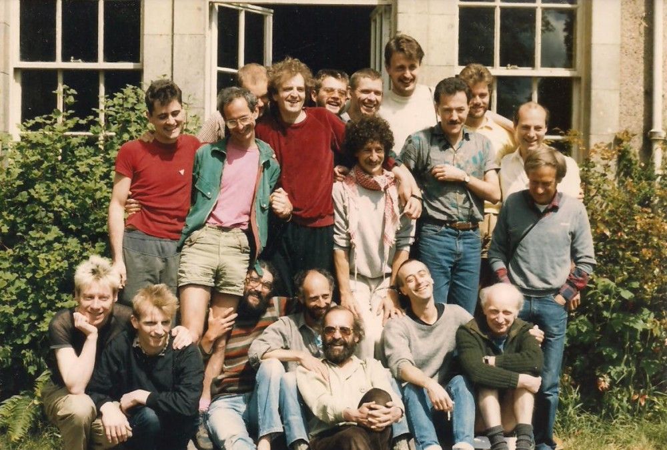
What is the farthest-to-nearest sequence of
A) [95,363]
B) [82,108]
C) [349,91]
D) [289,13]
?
[289,13] → [82,108] → [349,91] → [95,363]

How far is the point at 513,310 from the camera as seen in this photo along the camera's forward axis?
528 centimetres

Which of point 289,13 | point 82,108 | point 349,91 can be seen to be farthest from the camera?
point 289,13

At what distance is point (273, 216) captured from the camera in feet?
18.0

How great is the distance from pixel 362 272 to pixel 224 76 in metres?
2.40

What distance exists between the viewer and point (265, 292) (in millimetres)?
5496

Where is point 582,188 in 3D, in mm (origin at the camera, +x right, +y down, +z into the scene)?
(1776, -259, 6672)

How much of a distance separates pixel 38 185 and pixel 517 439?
138 inches

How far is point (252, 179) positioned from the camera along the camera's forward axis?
538 centimetres

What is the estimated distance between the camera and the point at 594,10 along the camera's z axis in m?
7.21

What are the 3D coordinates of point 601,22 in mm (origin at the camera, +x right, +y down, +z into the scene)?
(2065, -1561, 7219)

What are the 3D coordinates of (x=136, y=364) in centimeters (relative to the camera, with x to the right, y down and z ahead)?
(-107, 75, 507)

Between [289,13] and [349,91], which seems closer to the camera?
[349,91]

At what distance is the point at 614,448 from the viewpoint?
239 inches

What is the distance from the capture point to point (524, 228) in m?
5.58

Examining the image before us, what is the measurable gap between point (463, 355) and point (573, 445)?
1343 mm

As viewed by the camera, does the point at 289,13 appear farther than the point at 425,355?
Yes

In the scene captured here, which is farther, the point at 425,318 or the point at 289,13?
the point at 289,13

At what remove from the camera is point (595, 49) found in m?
7.22

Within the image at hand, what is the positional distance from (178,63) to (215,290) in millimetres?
2320

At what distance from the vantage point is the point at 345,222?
555cm

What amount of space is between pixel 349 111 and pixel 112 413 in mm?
2354

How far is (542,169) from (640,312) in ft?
5.22
